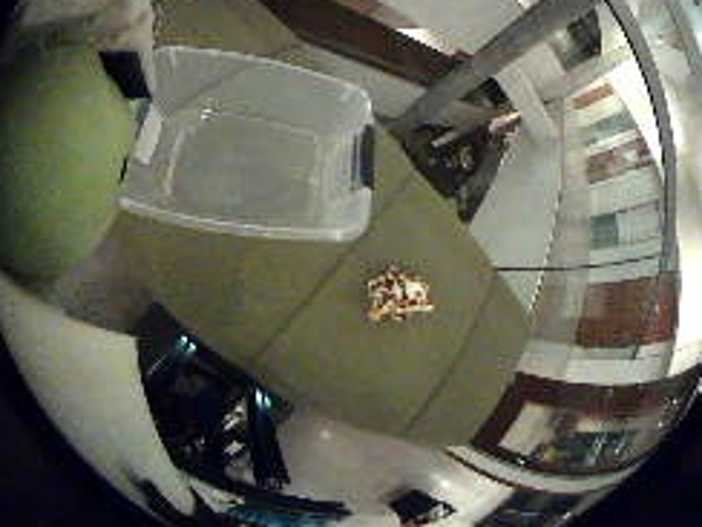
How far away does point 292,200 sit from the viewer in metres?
0.47

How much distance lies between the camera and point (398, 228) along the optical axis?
0.61 metres

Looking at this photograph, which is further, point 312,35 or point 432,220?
point 312,35

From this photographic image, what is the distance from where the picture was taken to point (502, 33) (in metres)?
1.72

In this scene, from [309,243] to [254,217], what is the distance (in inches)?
5.45

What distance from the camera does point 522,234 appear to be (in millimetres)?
2549

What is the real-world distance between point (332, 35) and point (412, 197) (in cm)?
406.2

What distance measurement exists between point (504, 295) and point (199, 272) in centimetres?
107.5

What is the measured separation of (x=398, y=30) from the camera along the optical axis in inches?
95.19

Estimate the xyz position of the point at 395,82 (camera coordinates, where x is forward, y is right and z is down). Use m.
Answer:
(3.385, 0.940, -3.719)

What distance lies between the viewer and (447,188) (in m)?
4.91

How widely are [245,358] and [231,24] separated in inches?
36.90

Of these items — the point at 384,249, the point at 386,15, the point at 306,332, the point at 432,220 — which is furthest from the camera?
the point at 386,15

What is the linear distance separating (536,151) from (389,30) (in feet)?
13.11

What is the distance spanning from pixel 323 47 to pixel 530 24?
380.9 cm

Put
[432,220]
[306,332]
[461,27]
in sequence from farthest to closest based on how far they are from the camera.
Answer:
[461,27] → [432,220] → [306,332]

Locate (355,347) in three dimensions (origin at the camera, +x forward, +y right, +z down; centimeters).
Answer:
(58.0, 0.9, 22.0)

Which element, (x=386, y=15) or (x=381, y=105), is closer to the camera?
(x=386, y=15)

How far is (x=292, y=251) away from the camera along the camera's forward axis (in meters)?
0.50

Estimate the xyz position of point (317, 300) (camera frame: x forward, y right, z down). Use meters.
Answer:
(0.538, -0.079, 0.092)

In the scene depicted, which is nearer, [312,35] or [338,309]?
[338,309]

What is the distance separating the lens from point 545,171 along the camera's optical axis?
2.72 metres

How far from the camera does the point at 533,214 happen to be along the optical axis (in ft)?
8.35
